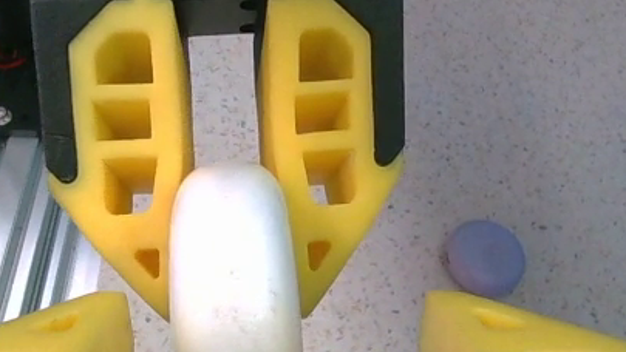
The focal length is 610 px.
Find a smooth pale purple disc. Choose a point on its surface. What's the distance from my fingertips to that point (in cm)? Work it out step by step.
Where the fingertips would meet: pixel (275, 323), depth ≈ 9.3 cm
Smooth pale purple disc: pixel (484, 258), depth ≈ 37.9 cm
Forward = object depth − fingertip depth = 37.9 − 9.3 = 28.6 cm
Right of the fingertips ≈ 13.6 cm
Down from the fingertips ≈ 6.6 cm
Distance = √(forward² + right² + down²) = √(28.6² + 13.6² + 6.6²) = 32.3 cm
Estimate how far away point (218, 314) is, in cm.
8.9
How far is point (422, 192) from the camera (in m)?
0.43
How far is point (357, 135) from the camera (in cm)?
11.5
